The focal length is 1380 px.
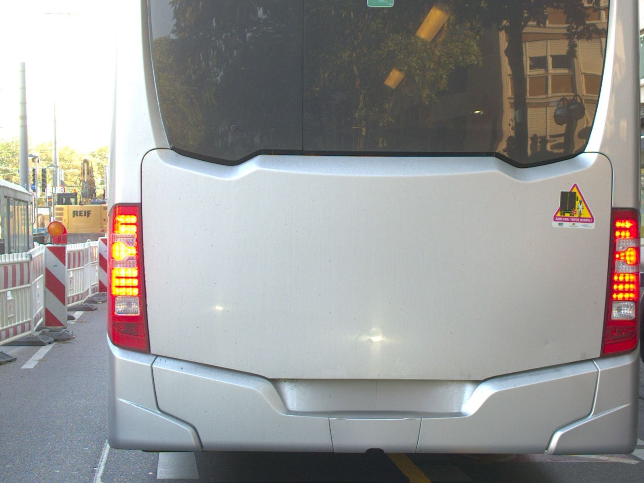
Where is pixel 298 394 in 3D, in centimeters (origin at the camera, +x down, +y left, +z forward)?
(70, 11, 632)

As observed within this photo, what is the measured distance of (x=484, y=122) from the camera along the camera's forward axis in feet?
20.7

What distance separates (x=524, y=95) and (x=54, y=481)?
3.53m

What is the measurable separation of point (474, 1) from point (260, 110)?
43.1 inches

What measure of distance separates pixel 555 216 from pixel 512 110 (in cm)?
52

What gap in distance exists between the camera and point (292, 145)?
6.25m

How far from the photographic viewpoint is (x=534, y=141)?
6251mm

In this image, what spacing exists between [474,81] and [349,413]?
161 centimetres

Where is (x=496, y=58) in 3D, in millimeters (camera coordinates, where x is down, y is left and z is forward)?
(-827, -791, 6283)

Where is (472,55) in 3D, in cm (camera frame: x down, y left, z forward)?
(-83, -68, 622)

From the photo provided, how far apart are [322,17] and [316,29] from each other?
0.20 ft

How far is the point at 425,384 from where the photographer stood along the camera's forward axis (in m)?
6.31

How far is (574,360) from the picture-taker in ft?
20.7

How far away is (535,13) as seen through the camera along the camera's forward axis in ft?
20.7

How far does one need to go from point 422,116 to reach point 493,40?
464 mm

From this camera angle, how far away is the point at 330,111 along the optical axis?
6.27 m

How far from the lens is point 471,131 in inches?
247

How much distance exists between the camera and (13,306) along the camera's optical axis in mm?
15016
